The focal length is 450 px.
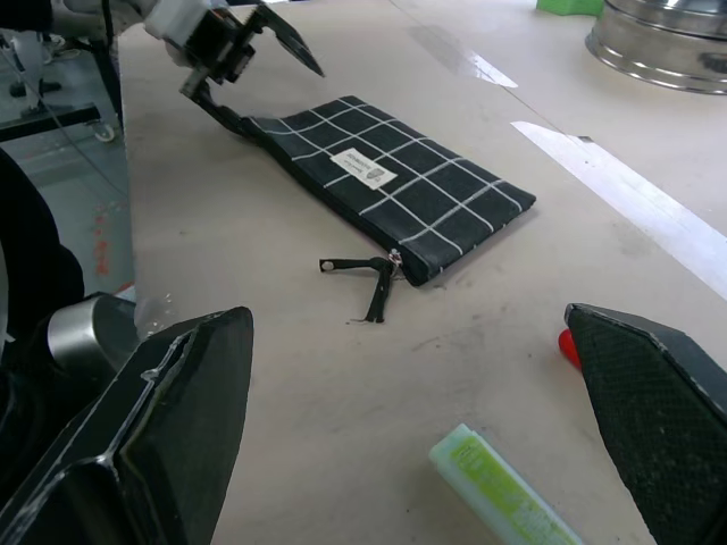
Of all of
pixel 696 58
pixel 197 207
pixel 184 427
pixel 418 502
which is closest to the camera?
pixel 184 427

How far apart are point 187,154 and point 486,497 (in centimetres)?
31.1

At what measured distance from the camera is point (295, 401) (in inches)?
7.91

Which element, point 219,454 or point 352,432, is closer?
point 219,454

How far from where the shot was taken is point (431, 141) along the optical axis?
352 mm

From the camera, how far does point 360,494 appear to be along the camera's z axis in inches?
6.81

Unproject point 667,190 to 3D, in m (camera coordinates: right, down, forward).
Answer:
(0.234, -0.062, 0.334)

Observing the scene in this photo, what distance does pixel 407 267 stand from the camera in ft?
0.847

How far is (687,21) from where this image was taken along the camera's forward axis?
0.442 metres

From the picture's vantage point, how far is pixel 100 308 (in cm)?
39.6

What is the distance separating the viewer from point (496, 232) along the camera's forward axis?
0.284m

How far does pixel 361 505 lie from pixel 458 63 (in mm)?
465

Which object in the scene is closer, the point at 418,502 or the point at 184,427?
the point at 184,427

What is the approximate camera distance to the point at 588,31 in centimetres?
57.7

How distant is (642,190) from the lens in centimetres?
33.3

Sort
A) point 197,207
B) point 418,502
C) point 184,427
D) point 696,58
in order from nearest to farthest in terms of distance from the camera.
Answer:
point 184,427 → point 418,502 → point 197,207 → point 696,58

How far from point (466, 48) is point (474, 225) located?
34.1 centimetres

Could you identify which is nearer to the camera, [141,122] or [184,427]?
[184,427]

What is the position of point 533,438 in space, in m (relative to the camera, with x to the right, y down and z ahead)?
(0.077, 0.073, 0.194)

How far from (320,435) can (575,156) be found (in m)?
0.308

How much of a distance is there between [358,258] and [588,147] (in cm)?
24.3

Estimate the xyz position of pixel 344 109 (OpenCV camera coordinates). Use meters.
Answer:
(-0.011, -0.140, 0.383)
